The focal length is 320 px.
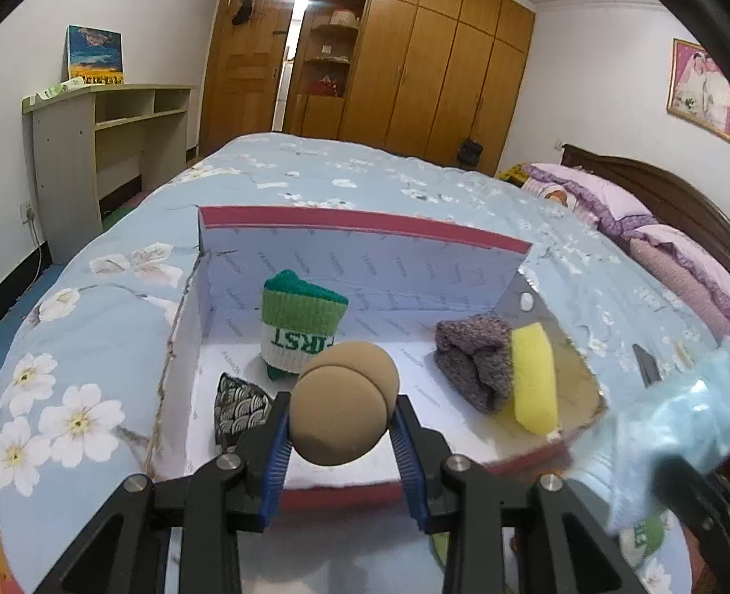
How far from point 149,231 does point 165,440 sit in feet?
0.970

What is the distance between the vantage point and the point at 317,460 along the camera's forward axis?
0.315 ft

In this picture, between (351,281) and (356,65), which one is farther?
(356,65)

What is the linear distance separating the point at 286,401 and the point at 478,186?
129.1 centimetres

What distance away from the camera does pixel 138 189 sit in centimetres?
171.9

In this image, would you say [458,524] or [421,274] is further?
[421,274]

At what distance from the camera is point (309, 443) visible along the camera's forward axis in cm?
9.3

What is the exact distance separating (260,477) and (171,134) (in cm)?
226.2

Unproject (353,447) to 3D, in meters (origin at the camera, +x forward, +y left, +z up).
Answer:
(0.095, 0.003, -0.049)

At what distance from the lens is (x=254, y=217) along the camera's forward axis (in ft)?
0.658

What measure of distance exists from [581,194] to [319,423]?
157.8 centimetres

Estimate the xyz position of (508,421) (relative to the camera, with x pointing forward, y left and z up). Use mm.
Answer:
(206, -109, -90)

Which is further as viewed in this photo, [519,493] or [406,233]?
[406,233]

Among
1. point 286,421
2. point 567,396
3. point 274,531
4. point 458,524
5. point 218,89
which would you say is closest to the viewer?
point 458,524

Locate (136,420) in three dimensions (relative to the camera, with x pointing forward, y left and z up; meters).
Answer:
(0.139, 0.133, -0.070)

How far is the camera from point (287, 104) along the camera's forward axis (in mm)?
2637

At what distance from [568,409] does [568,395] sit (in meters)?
0.012

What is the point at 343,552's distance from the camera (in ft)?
0.388

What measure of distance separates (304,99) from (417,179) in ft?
7.786

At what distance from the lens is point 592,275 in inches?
25.53

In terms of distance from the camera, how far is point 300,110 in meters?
2.629

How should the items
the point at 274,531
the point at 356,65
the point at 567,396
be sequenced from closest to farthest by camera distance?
the point at 274,531 < the point at 567,396 < the point at 356,65

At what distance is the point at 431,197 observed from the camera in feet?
2.391
